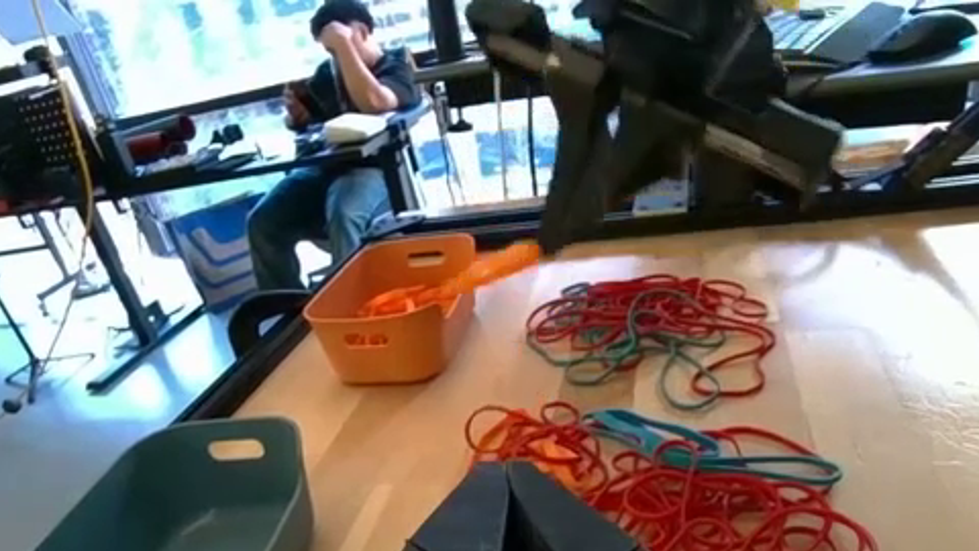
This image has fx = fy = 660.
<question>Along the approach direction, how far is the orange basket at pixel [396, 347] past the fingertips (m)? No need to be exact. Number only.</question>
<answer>0.34</answer>
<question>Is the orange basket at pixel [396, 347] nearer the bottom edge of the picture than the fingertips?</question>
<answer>no</answer>
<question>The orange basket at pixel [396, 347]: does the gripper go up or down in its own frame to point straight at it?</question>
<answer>down</answer>
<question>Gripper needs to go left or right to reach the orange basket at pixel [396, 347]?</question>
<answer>left</answer>
